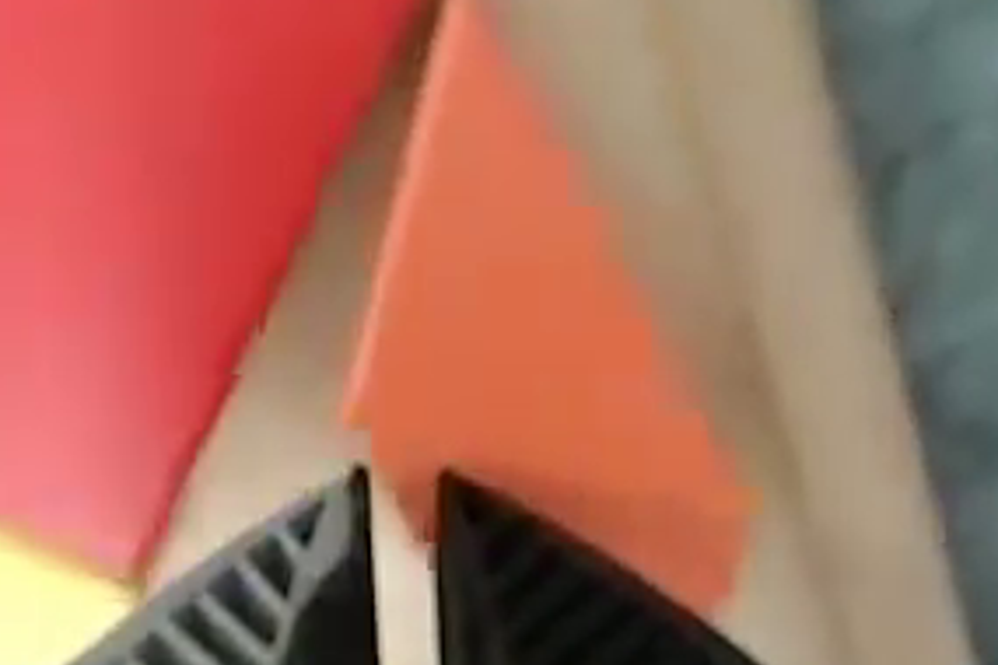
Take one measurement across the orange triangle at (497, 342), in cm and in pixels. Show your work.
Real size ≈ 2.4 cm
Edge pixels: (348, 415), (629, 278)
Size in the image = √((629 − 348)² + (415 − 278)²) = 313 px
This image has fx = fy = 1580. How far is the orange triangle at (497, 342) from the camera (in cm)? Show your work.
Depth = focal length × real size ÷ size in the image = 1580 × 2.4 ÷ 313 = 12.1 cm
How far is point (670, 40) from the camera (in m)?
0.119
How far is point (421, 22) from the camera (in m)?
0.120
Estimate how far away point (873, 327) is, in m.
0.127
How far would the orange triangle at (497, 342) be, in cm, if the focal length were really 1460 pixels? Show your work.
Depth = focal length × real size ÷ size in the image = 1460 × 2.4 ÷ 313 = 11.2 cm
